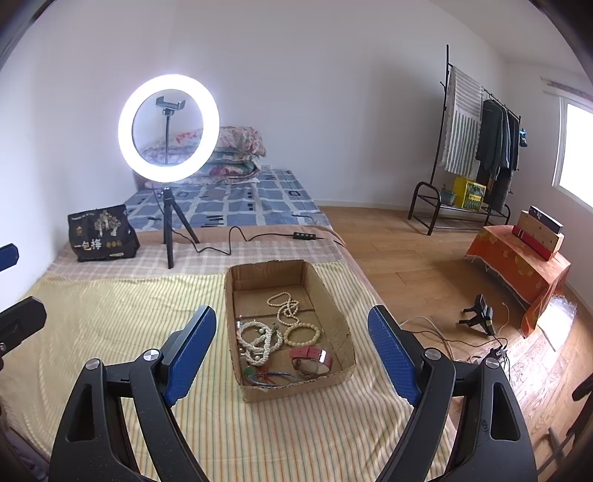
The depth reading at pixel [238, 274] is 44.7 cm.
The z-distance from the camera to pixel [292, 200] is 105.5 cm.
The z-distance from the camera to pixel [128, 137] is 38.6 cm.
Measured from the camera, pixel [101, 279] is 42.8 cm away.
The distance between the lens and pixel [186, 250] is 58.4 cm.
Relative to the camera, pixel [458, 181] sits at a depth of 160.1 cm.
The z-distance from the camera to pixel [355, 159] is 175.8 cm.
